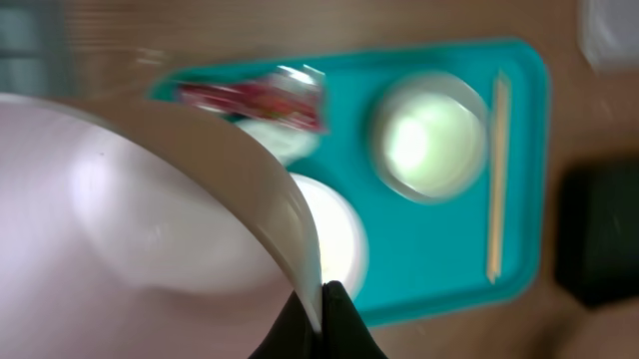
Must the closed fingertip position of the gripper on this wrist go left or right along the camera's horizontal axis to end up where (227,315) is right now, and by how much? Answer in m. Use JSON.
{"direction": "left", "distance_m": 0.036}

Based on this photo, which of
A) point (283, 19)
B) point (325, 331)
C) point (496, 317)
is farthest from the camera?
point (496, 317)

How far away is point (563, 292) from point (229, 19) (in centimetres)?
53.8

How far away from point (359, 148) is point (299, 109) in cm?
8.2

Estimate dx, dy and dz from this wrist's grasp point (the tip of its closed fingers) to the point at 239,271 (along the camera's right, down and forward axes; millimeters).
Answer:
(-32, 3, 35)

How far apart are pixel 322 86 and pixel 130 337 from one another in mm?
261

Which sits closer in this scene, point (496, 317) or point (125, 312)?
point (125, 312)

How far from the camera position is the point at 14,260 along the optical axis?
10.9cm

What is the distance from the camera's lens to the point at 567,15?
35.3 centimetres

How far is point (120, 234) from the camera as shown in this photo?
5.04 inches

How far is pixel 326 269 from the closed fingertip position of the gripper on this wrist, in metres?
0.274

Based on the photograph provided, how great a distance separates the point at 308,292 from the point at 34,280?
0.106 m

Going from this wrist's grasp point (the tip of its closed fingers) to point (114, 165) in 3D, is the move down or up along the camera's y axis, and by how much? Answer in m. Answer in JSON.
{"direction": "up", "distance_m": 0.039}

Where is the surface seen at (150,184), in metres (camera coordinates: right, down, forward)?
(-0.064, 0.002, 0.122)

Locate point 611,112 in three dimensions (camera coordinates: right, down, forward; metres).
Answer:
(0.355, -0.084, 0.391)

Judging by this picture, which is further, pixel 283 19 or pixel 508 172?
pixel 508 172

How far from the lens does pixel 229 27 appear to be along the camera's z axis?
29.8 cm

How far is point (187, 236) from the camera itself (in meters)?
0.131

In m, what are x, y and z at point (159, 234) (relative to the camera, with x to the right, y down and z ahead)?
(-0.065, 0.022, 0.130)

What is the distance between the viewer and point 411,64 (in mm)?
333

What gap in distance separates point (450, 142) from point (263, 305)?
208mm

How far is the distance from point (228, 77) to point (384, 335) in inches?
13.84

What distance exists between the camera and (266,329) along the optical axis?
119 millimetres

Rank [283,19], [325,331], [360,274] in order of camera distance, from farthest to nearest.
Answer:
[360,274] → [283,19] → [325,331]

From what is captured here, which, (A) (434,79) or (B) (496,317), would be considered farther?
(B) (496,317)

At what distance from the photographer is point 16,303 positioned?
0.355ft

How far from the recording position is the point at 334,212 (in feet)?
1.128
